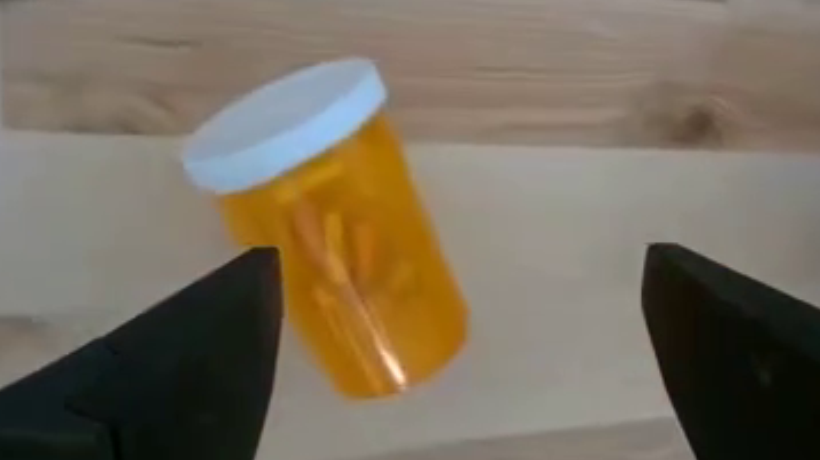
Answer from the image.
### Fingertips: closer than 10 cm to the orange pill bottle seen at x=294, y=154?
Yes.

